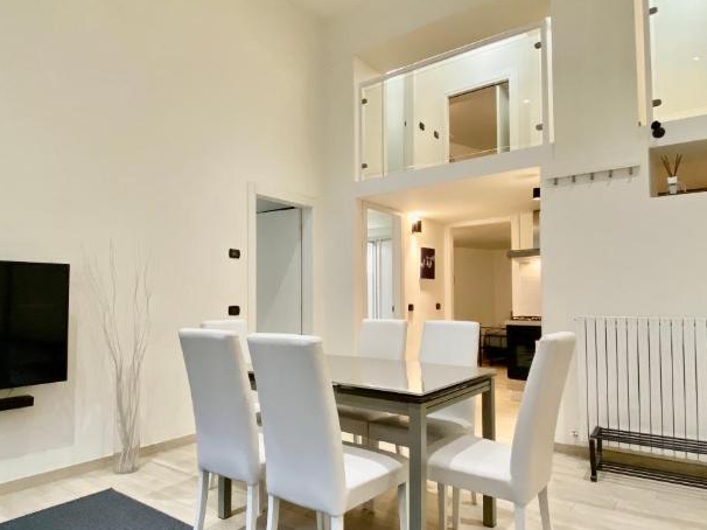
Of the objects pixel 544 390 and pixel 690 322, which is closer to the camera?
pixel 544 390

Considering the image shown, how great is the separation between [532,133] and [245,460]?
11.7 feet

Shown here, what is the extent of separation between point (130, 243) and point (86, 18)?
162 cm

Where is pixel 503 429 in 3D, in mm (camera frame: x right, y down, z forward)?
(1323, 1470, 4358)

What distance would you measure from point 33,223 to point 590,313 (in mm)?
4023

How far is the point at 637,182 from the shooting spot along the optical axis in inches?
145

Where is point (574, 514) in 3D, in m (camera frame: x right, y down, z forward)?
(1.21, 1.38, 2.70)

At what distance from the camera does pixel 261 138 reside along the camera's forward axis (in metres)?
4.82

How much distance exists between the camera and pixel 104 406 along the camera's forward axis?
3362 millimetres

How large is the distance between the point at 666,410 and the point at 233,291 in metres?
3.48

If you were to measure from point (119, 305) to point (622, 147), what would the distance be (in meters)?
3.95

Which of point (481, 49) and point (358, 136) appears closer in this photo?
point (481, 49)

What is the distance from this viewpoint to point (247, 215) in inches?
180

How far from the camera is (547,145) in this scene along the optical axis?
410 centimetres

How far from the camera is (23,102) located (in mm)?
3061

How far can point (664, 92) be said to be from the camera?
3686 mm

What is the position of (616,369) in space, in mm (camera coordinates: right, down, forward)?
(1890, 761, 3580)

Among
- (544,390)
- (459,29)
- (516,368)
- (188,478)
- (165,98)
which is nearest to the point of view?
(544,390)

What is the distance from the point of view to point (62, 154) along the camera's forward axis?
10.7 ft

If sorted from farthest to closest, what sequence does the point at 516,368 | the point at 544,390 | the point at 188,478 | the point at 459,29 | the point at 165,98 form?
the point at 516,368 > the point at 459,29 > the point at 165,98 > the point at 188,478 > the point at 544,390

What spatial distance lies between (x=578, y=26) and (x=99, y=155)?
3.84m

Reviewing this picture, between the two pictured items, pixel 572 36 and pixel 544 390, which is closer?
pixel 544 390

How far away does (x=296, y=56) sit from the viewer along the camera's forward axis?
5.32 metres
